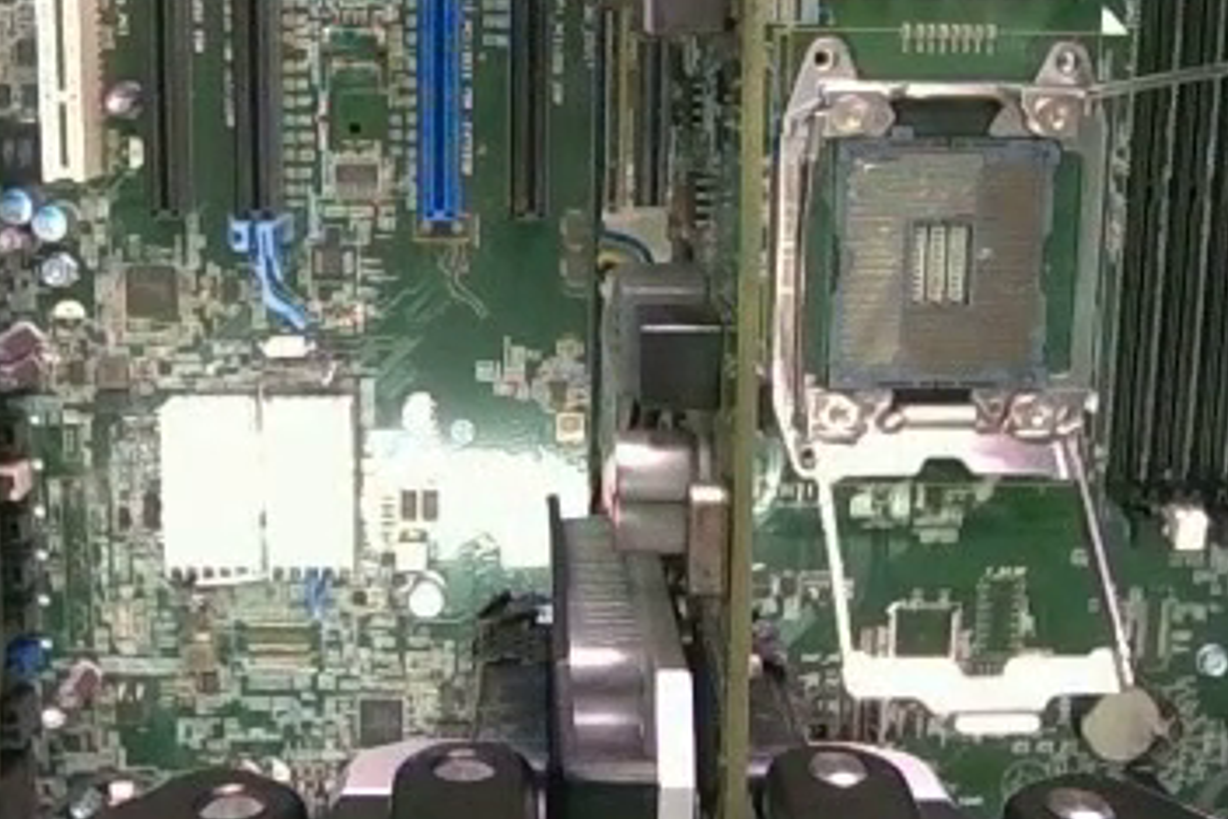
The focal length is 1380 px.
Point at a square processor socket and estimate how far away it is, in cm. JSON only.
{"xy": [942, 222], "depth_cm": 31.9}
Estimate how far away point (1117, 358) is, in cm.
32.5
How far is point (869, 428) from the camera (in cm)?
32.1
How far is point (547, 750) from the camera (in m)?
0.12
